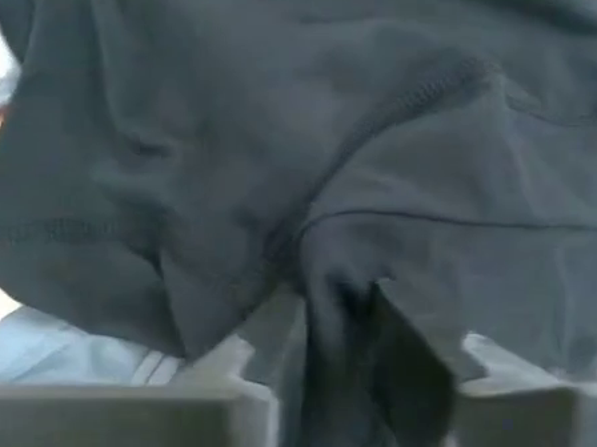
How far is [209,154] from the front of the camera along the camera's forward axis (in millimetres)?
112

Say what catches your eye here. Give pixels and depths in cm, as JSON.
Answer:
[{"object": "black garment", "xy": [303, 157], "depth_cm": 11.0}]

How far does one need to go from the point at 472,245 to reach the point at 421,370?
2.22 inches

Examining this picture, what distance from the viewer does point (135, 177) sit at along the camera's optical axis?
0.370ft

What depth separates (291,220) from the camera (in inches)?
4.29

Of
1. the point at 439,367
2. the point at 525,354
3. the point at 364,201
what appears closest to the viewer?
the point at 439,367

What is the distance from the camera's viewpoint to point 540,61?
14.6 centimetres

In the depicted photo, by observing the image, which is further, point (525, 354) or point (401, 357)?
point (525, 354)

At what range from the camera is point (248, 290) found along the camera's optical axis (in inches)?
4.34

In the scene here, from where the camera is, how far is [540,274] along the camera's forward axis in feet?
0.426

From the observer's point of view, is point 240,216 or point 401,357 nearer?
point 401,357

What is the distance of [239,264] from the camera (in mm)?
111

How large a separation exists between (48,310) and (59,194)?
0.106 ft

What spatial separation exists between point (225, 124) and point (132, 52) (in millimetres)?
32

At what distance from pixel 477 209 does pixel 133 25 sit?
0.105 metres

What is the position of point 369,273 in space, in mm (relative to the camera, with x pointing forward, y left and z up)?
(105, -17, -12)

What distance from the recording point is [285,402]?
0.074m

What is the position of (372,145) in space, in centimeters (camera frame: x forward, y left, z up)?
(11.5, -2.0, 2.1)
